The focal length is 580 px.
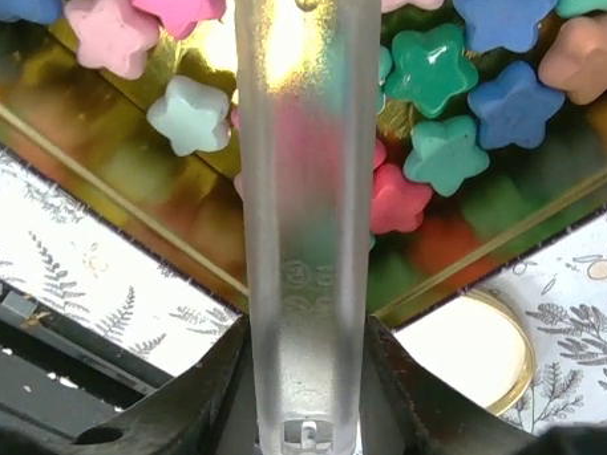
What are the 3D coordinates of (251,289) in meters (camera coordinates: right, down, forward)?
(-0.010, 0.013, 0.116)

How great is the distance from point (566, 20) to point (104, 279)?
7.23 inches

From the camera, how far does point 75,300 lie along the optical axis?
23.9cm

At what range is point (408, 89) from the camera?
0.493 feet

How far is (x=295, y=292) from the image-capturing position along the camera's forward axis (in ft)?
0.370

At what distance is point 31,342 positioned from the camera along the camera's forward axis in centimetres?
27.2

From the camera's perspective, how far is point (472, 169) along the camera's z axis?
16.2cm

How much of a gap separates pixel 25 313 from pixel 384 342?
211 millimetres

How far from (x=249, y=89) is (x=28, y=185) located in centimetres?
13.9

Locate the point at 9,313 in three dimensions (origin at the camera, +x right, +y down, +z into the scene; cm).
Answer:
(-13.8, 4.1, 26.8)

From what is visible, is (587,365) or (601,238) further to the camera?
(587,365)

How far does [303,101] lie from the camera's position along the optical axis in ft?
0.319

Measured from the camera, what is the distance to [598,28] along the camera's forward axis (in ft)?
0.452

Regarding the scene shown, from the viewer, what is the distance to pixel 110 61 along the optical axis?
0.504ft

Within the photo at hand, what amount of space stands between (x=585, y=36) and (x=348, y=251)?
0.271 feet

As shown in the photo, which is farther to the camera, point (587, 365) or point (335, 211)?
point (587, 365)

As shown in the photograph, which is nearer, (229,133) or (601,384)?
(229,133)

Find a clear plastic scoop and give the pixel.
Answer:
(307,199)
